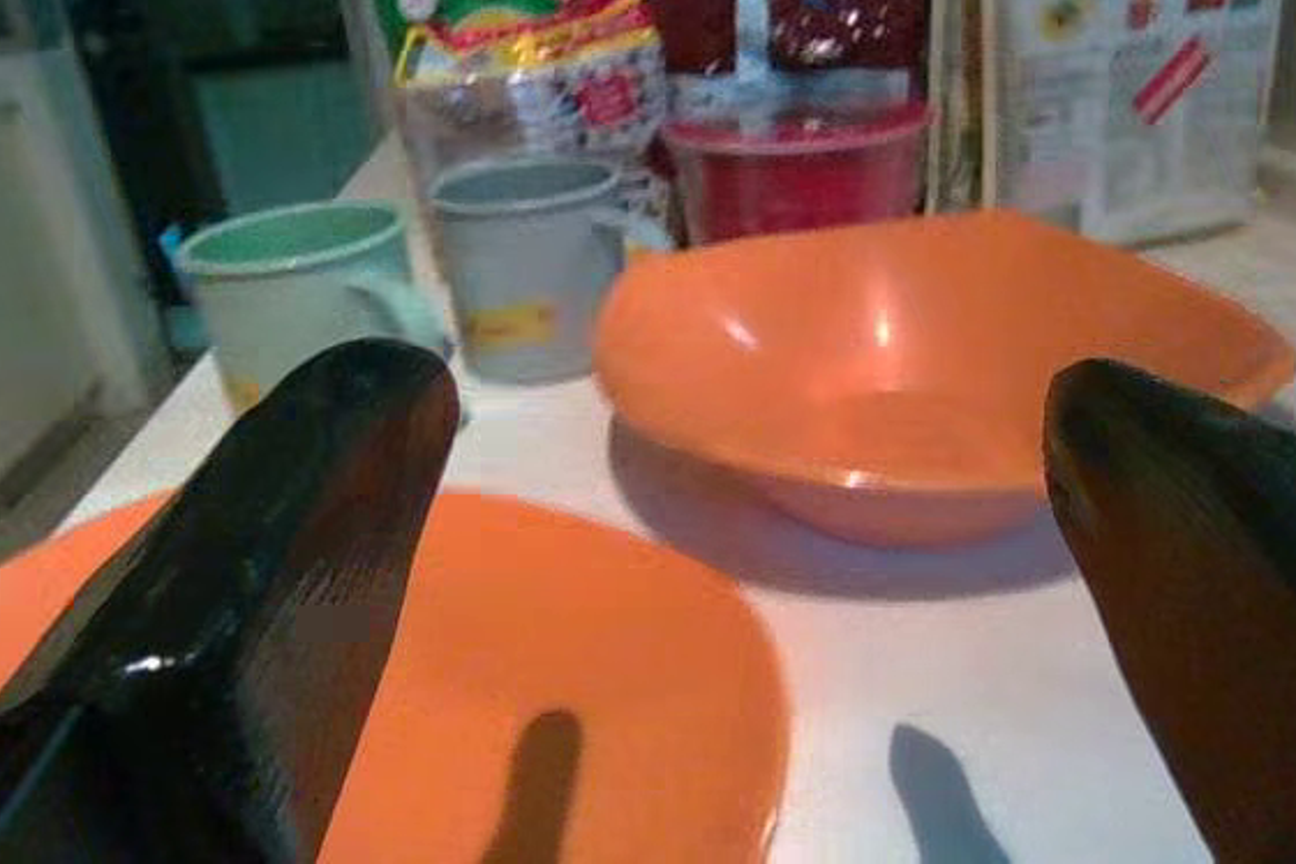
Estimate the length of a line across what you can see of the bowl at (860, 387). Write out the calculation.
True size ≈ 17.4 cm
Endpoints: (614, 418), (1283, 336)
Size in the image = √((1283 − 614)² + (418 − 336)²) = 674 px
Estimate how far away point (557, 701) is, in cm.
21.6
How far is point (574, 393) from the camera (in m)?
0.382
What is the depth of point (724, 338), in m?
0.334
